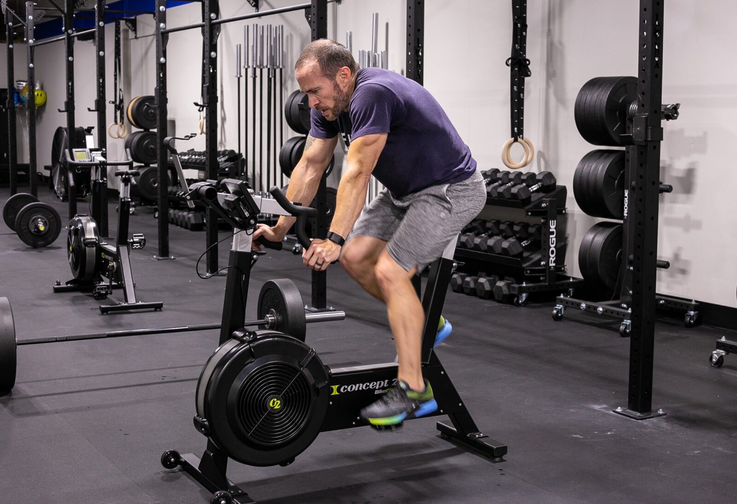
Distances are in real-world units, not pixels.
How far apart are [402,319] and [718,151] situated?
9.71ft

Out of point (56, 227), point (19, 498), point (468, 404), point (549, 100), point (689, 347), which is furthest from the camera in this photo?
point (56, 227)

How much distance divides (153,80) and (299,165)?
1019cm

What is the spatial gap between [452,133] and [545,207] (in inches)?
112

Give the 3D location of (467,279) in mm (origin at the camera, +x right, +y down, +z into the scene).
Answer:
(691, 190, 5531)

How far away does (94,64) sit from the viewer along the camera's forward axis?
13.1m

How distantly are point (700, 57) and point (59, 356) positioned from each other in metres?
3.88

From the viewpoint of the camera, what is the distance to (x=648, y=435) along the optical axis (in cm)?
292

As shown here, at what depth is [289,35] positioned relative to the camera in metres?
8.55

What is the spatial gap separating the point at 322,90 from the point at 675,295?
332 centimetres

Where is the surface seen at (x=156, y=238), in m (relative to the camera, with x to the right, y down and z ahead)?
(-2.25, -0.15, 8.41)

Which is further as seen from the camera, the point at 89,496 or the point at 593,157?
the point at 593,157

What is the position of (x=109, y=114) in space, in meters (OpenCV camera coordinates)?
(-4.38, -2.33, 13.41)

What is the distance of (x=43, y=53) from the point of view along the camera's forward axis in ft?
50.6

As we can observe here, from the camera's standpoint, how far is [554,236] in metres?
5.26

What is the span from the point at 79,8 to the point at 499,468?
12.1m

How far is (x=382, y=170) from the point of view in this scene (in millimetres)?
2494

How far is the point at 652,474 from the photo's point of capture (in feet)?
8.38

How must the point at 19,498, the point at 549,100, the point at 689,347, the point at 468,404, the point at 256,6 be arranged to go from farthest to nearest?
the point at 256,6 > the point at 549,100 > the point at 689,347 > the point at 468,404 > the point at 19,498

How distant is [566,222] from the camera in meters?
5.54

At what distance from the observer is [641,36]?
2998mm

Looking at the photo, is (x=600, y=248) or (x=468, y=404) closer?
(x=468, y=404)

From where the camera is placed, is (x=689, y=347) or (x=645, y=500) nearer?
(x=645, y=500)
